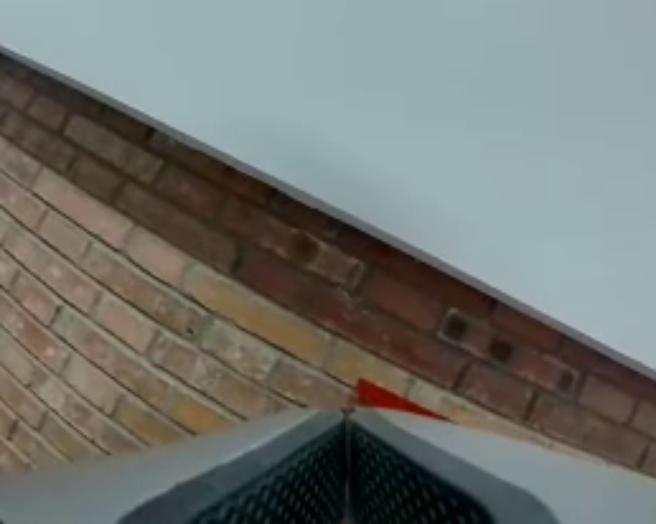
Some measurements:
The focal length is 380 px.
Which one's further back, pixel <92, 212> or pixel <199, 118>? Answer: pixel <92, 212>
Which one's further back, pixel <100, 326> or pixel <616, 97>? Answer: pixel <100, 326>
Which one's further back, pixel <237, 227> or pixel <227, 31>? Answer: pixel <237, 227>
Compute the depth of pixel <128, 291> in camera coordinates. Answer in mm. Digits only. Answer: 569
Find the distance between pixel <100, 326> and pixel <227, 31>. Answer in mm. Digits only. Answer: 474
How far apart are pixel <237, 227> and pixel <199, 118> in real space, point to point, in mm? Digits only. Answer: 178
